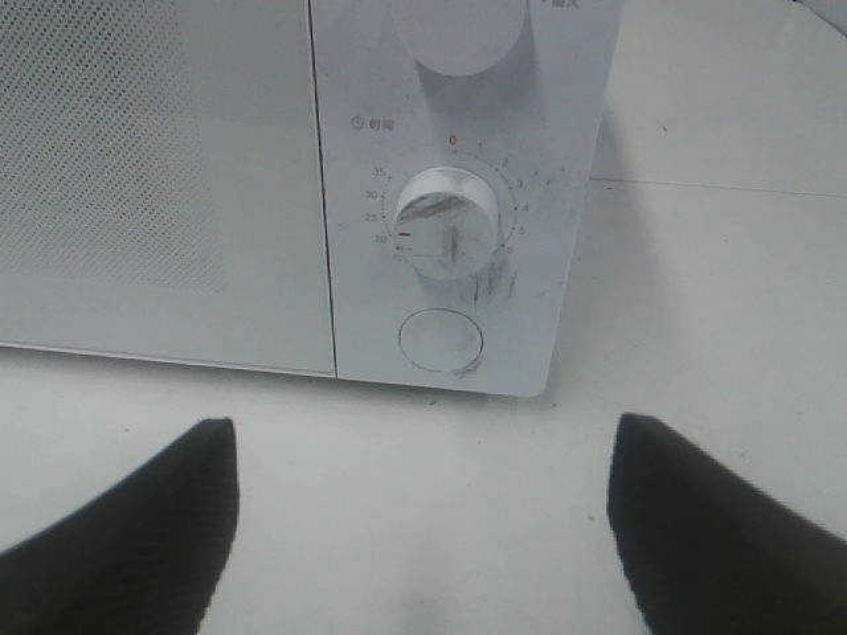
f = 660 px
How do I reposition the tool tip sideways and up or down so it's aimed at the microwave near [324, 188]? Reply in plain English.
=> 33 mm left and 22 mm up.
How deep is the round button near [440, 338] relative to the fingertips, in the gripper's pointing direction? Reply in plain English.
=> The round button near [440, 338] is 150 mm ahead.
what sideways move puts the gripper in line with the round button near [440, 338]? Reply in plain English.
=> About 10 mm right, I think.
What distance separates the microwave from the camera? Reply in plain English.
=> Close to 241 mm.
